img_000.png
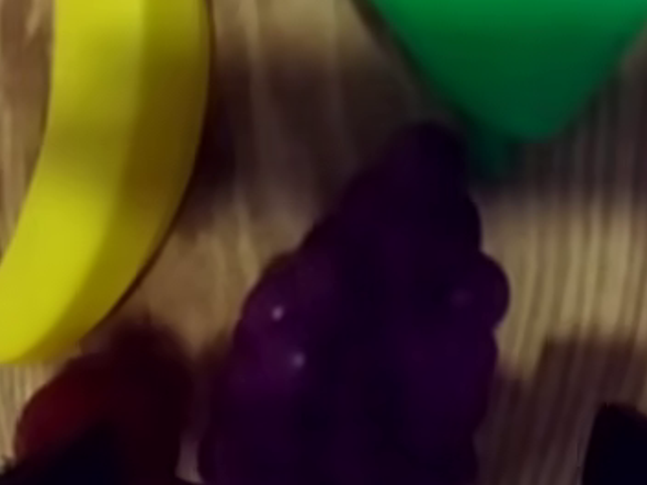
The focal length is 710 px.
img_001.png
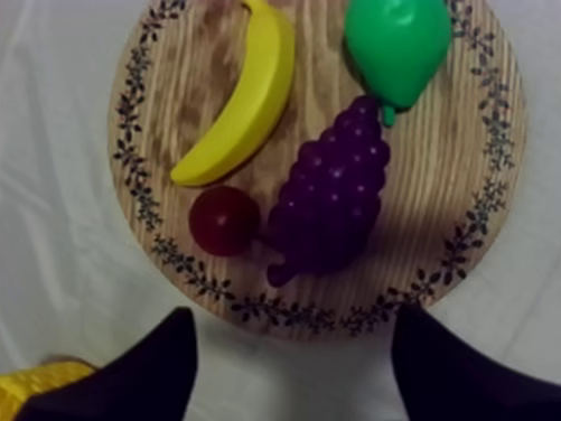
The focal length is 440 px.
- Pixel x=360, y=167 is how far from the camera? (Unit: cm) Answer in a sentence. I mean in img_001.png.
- It's 28.0 centimetres away.
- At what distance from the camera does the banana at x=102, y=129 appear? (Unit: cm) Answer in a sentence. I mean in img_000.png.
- I'd say 15.8 centimetres.
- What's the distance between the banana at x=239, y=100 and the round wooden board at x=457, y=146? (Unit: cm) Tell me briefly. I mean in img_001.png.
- About 15.8 centimetres.
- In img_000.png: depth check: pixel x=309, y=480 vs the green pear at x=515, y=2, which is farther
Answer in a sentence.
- Pixel x=309, y=480 is the farther one.
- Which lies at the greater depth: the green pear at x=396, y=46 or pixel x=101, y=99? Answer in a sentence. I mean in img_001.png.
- The farther one is pixel x=101, y=99.
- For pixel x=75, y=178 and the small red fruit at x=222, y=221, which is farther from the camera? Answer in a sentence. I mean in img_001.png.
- That would be pixel x=75, y=178.
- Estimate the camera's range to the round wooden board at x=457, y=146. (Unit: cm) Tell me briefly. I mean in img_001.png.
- About 28.7 centimetres from the camera.
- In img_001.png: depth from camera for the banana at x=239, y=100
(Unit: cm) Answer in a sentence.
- It's about 29.9 centimetres away.
